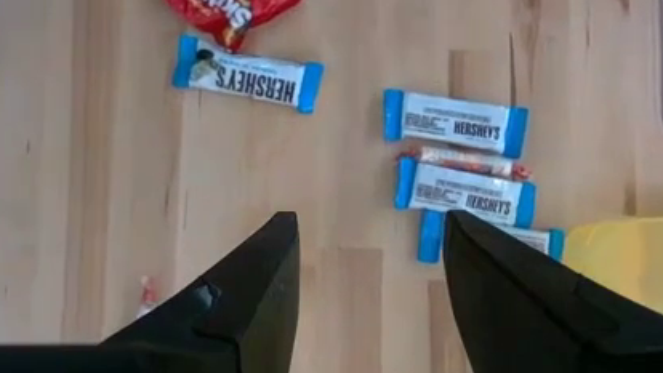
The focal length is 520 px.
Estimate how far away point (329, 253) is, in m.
0.340
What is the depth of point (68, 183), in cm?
33.4
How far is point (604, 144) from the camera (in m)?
0.357
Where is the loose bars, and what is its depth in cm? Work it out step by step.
Position in the image: (455, 120)
Edges: (383, 115), (526, 134)
Apparent size = √((526 − 383)² + (134 − 115)²) = 144 px
Physical size ≈ 9.6 cm
Depth = focal length × physical size ÷ apparent size = 520 × 9.6 ÷ 144 = 34.7 cm
